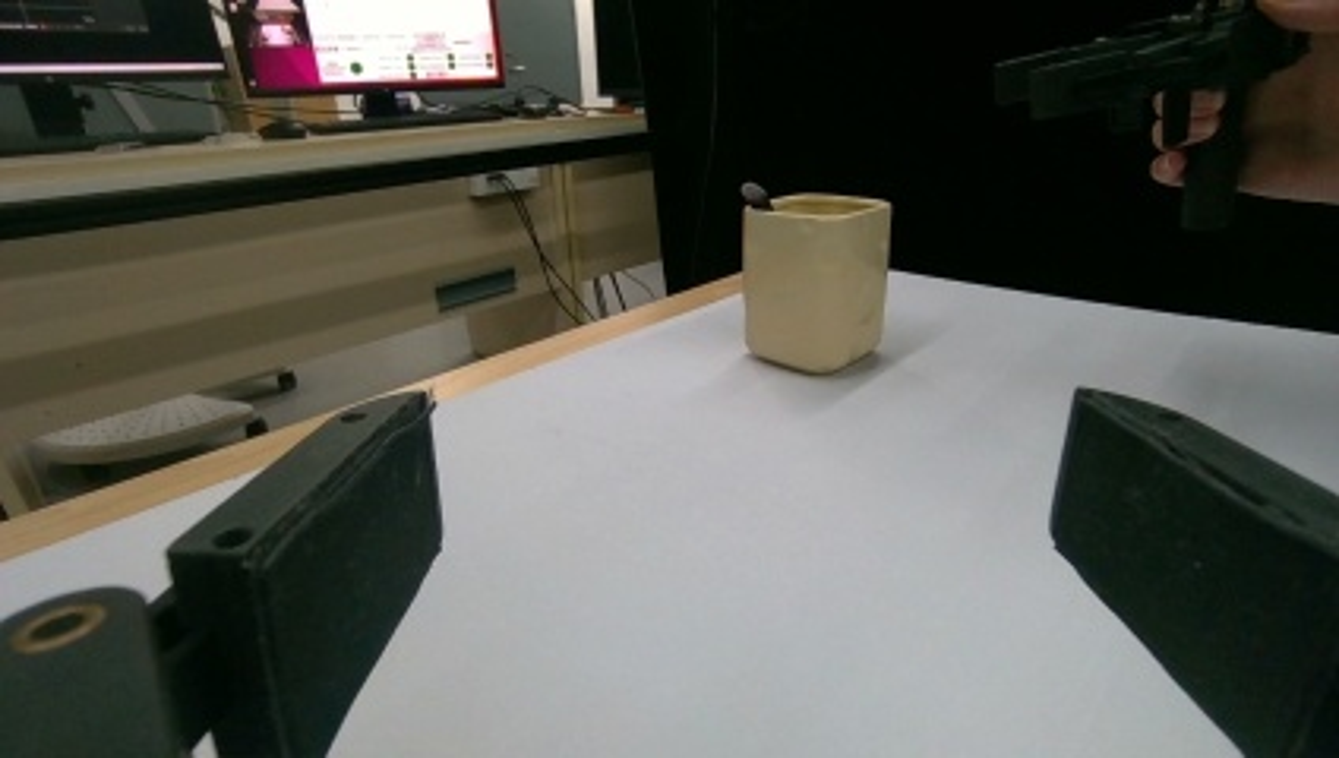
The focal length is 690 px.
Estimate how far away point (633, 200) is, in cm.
182.9
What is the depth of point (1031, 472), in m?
0.351
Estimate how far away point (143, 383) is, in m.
1.212
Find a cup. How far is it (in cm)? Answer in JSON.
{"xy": [816, 282], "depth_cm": 44.1}
